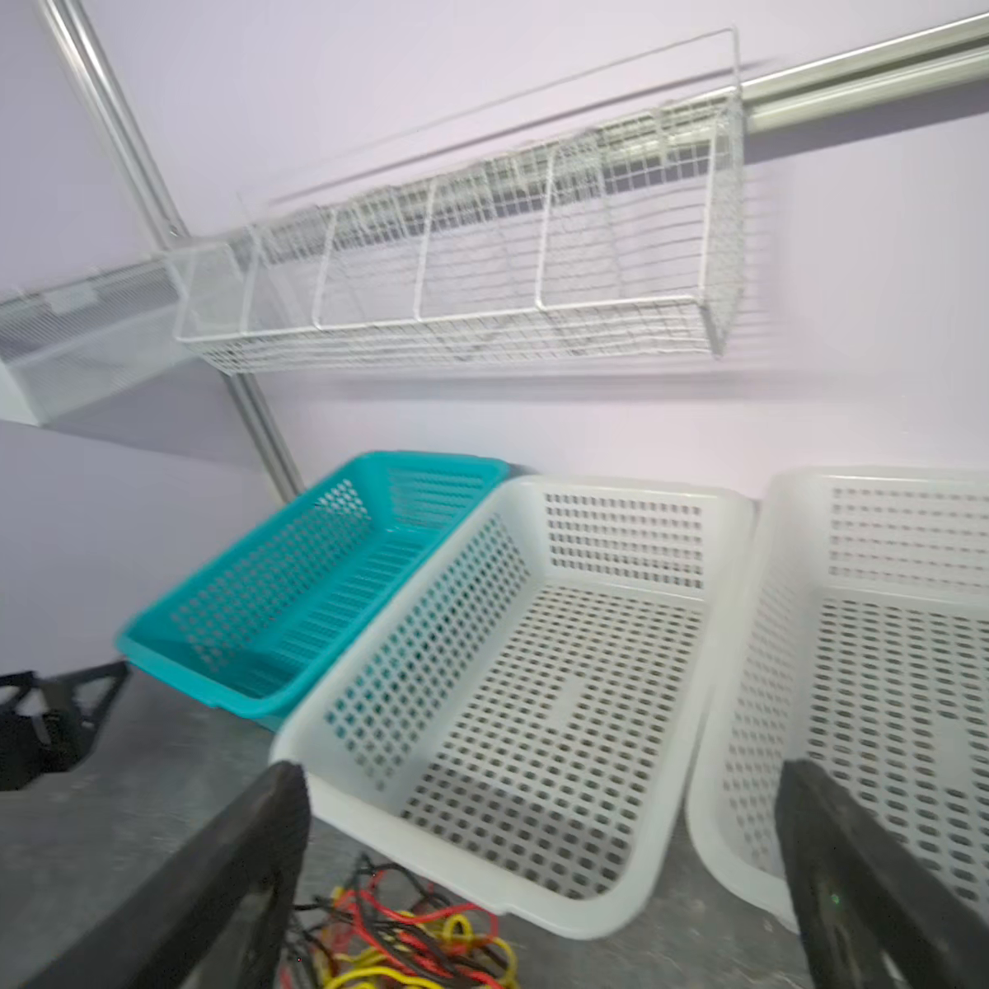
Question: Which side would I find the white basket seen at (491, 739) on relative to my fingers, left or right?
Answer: left

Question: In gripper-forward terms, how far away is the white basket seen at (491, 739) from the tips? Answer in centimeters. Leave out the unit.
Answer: 25.3

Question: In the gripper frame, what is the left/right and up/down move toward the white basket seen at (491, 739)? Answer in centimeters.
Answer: 3.7 left, 29.7 down

